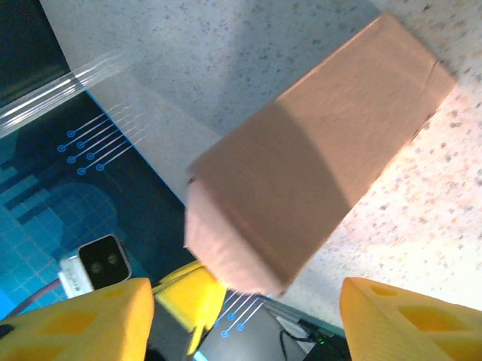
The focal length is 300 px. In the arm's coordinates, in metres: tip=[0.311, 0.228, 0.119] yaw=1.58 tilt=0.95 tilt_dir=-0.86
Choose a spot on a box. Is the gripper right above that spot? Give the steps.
Box: at (275, 187)
Where the gripper would land: (420, 118)
Gap right in the image ≈ -0.012 m
Gap up in the image ≈ 0.023 m, after correcting for the viewing angle (in raw pixels, the point is below the landing spot)
Image right, in the arm's axes = (cos(yaw), sin(yaw)) = (cos(1.58), sin(1.58)) = (-0.009, 1.000)
Image up, in the arm's axes = (-sin(yaw), cos(yaw)) = (-1.000, -0.009)
Move = gap right × image right + gap up × image up = -0.012 × (-0.009, 1.000) + 0.023 × (-1.000, -0.009) = (-0.023, -0.012) m
Goal = tip + move = (0.311, 0.228) + (-0.023, -0.012) = (0.288, 0.216) m
Length of the move = √((-0.023)² + (-0.012)²) = 0.026 m
Lined up (within 0.02 m)? 0.026 ≥ 0.02, so no
